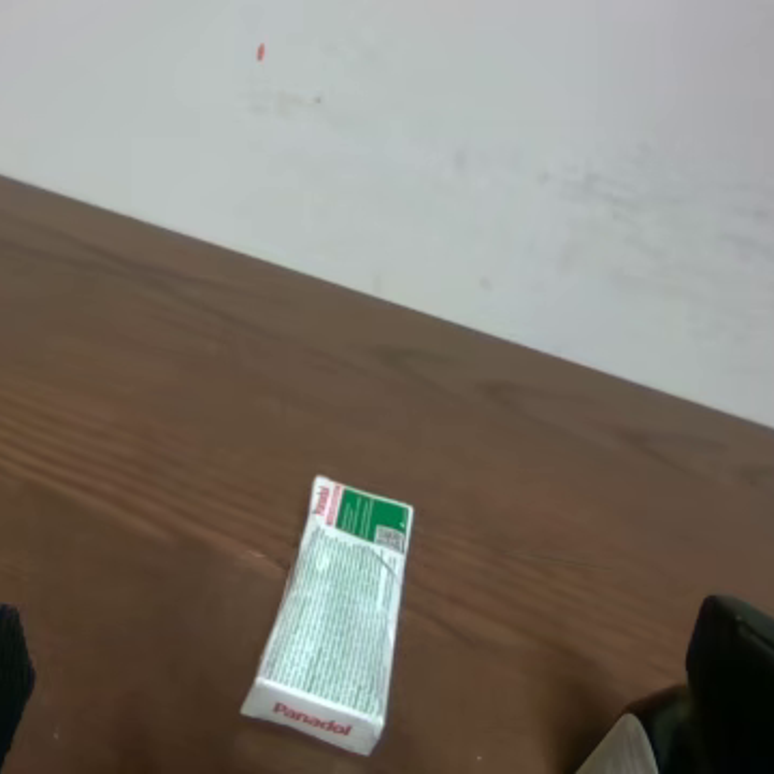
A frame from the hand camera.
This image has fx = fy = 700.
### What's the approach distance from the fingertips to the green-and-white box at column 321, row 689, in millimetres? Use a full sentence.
The along-axis distance from the fingertips to the green-and-white box at column 321, row 689 works out to 106 mm.

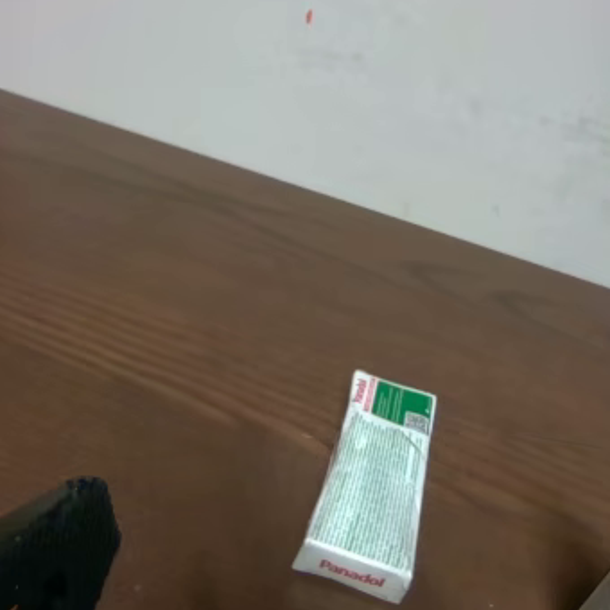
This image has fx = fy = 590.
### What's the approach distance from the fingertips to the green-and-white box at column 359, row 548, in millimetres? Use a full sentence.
The along-axis distance from the fingertips to the green-and-white box at column 359, row 548 works out to 106 mm.

